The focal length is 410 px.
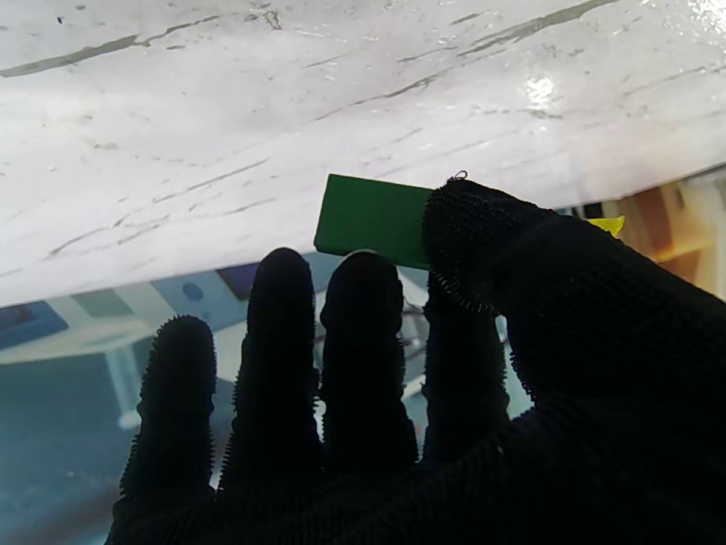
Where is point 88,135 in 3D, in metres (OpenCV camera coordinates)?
(-0.079, -0.039, 0.121)

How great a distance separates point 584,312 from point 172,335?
0.12m

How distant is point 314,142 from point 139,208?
0.09 meters

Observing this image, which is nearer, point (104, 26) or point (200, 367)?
point (104, 26)

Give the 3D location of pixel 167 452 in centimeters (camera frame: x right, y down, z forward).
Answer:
(-5.3, 4.9, 11.4)

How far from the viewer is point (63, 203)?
162mm

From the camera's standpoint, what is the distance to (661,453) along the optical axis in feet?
0.15

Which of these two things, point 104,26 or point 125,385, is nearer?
point 104,26

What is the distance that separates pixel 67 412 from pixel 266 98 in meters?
0.49

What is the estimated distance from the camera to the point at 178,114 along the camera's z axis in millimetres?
121

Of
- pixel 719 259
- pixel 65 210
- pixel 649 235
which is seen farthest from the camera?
pixel 719 259

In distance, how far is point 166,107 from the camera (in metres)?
0.12

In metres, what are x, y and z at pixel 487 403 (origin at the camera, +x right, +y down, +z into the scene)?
(0.035, 0.036, 0.113)

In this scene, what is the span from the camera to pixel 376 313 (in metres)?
0.10

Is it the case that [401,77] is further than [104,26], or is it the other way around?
[401,77]

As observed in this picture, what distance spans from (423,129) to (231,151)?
0.257 ft

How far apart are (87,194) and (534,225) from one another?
0.527ft

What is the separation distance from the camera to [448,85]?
5.59 inches

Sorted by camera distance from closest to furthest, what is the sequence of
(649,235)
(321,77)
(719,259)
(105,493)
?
(321,77)
(105,493)
(649,235)
(719,259)

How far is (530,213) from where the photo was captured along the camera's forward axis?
3.04 inches

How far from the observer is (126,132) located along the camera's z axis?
0.409 feet

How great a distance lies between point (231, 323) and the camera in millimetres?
576
